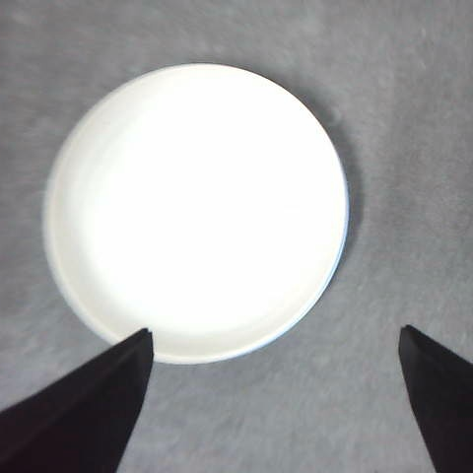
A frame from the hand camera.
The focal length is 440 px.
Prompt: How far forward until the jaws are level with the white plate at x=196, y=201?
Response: 0.212 m.

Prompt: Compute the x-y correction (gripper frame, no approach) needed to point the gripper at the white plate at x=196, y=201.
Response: 0.059 m left, 0.024 m down.

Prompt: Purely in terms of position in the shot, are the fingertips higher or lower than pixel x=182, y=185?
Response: Lower.

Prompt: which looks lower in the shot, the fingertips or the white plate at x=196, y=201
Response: The fingertips.

